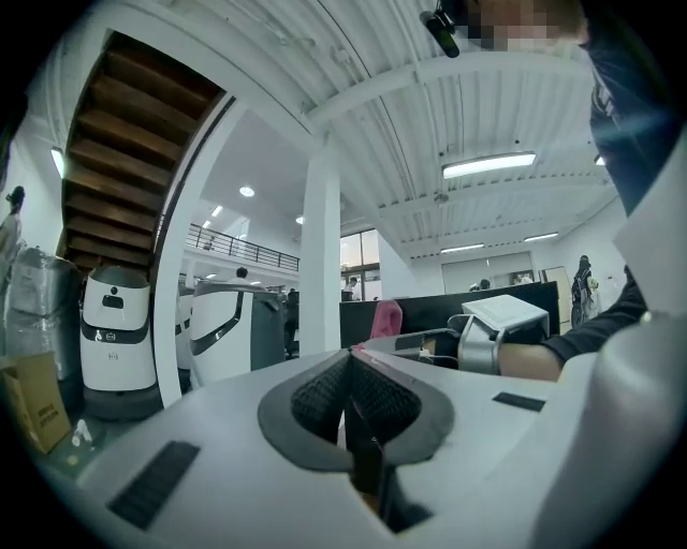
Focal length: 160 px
depth to the spot at column 317, row 208 = 1.3 metres
depth to the spot at column 363, row 151 = 1.7 metres
depth to the spot at column 378, row 196 = 2.6 metres
depth to the spot at column 333, row 334 = 1.1 metres
depth to the spot at column 456, row 243 = 4.1 metres
depth to the spot at column 305, row 350 = 1.1 metres
depth at the spot at column 329, row 188 = 1.3 metres
the spot at column 456, row 243 / the spot at column 329, row 188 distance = 4.3 metres
